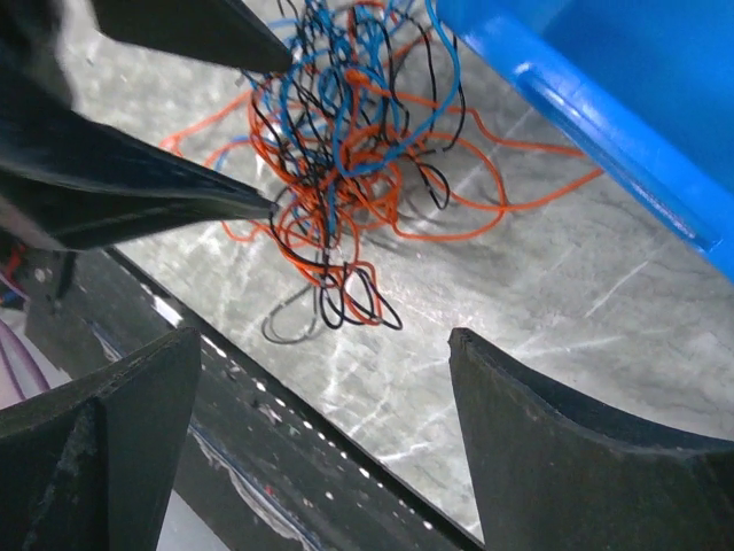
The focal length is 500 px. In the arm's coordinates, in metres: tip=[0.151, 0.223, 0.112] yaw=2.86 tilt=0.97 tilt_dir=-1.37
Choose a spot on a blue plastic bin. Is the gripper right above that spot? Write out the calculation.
Blue plastic bin: at (671, 83)
Where the gripper would land: (453, 303)
Gap right in the image ≈ 0.084 m
Gap up in the image ≈ 0.086 m
Image right, in the arm's axes = (cos(yaw), sin(yaw)) = (cos(2.86), sin(2.86)) = (-0.961, 0.278)
Image up, in the arm's axes = (-sin(yaw), cos(yaw)) = (-0.278, -0.961)
Move = gap right × image right + gap up × image up = 0.084 × (-0.961, 0.278) + 0.086 × (-0.278, -0.961) = (-0.105, -0.059) m
New position = tip + move = (0.151, 0.223) + (-0.105, -0.059) = (0.046, 0.164) m
Distance to move = √((-0.105)² + (-0.059)²) = 0.120 m
Lined up (within 0.02 m)? 0.120 ≥ 0.02, so no
